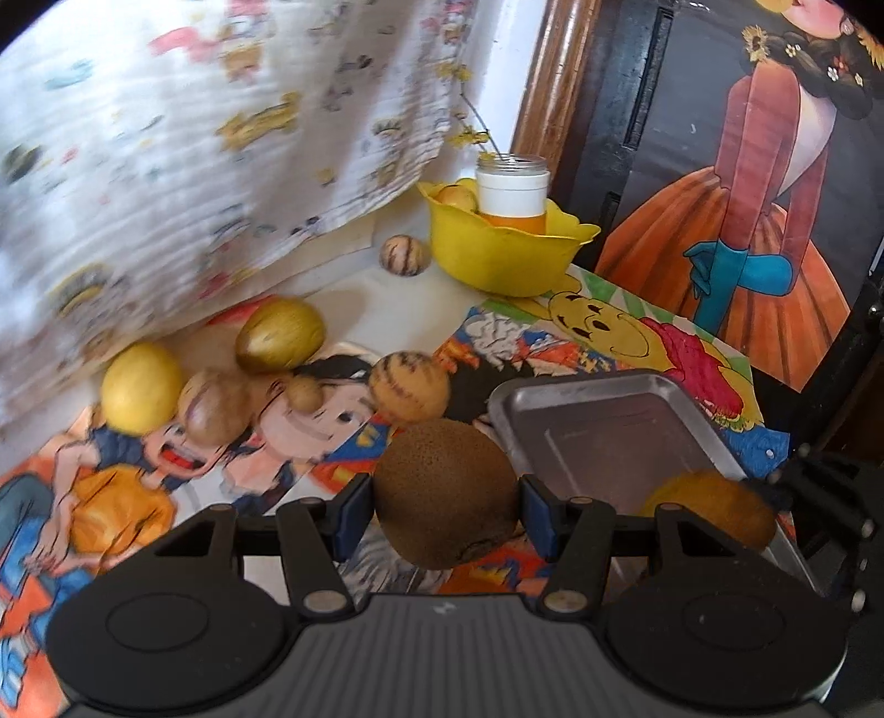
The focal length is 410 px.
Prompt: Tell me the width of the kiwi located at [446, 489] in the real world. Reply in plain English.
Response: Best guess: 4.9 centimeters.

Prompt: Please compute the straight-line distance between the metal tray located at [606, 437] and the white-capped jar located at [514, 183]. Reply in plain English.
Response: ~27.2 centimeters

Prompt: Compute the depth of the yellow bowl in camera coordinates. Reply in plain English.
Response: Roughly 41.4 centimeters from the viewpoint.

